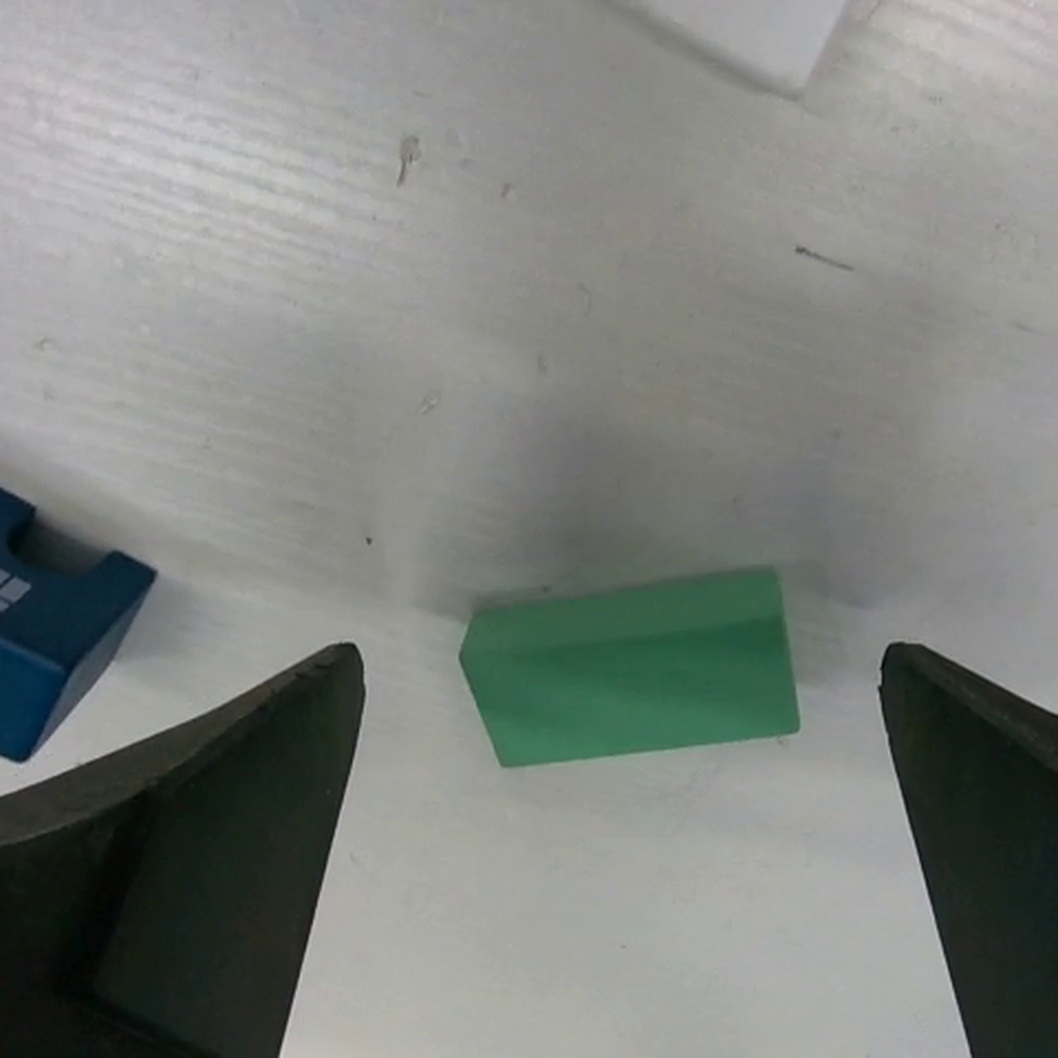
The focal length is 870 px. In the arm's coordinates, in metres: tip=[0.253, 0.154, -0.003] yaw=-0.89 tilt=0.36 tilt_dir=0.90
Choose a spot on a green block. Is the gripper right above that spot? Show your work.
Green block: pixel (631, 664)
Going straight down, the gripper lands at: (627, 640)
Offset right in the image ≈ 0.001 m
Offset up in the image ≈ -0.005 m
Image right, in the arm's axes = (cos(yaw), sin(yaw)) = (cos(-0.89), sin(-0.89)) = (0.629, -0.777)
Image up, in the arm's axes = (-sin(yaw), cos(yaw)) = (0.777, 0.629)
Move = offset right * image right + offset up * image up = 0.001 * (0.629, -0.777) + (-0.005) * (0.777, 0.629) = (-0.003, -0.004) m
Target = tip + move = (0.253, 0.154) + (-0.003, -0.004) = (0.250, 0.150) m
Length of the move = sqrt((-0.003)^2 + (-0.004)^2) = 0.005 m
Lined up (within 0.02 m)? 0.005 < 0.02, so yes
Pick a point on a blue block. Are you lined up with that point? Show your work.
Blue block: pixel (12, 640)
Going straight down, the gripper lands at: (627, 640)
Offset right in the image ≈ -0.099 m
Offset up in the image ≈ 0.007 m
Image right, in the arm's axes = (cos(yaw), sin(yaw)) = (cos(-0.89), sin(-0.89)) = (0.629, -0.777)
Image up, in the arm's axes = (-sin(yaw), cos(yaw)) = (0.777, 0.629)
Move = offset right * image right + offset up * image up = -0.099 * (0.629, -0.777) + 0.007 * (0.777, 0.629) = (-0.057, 0.081) m
Target = tip + move = (0.253, 0.154) + (-0.057, 0.081) = (0.196, 0.235) m
Length of the move = sqrt((-0.057)^2 + 0.081^2) = 0.099 m
Lined up (within 0.02 m)? 0.099 >= 0.02, so no
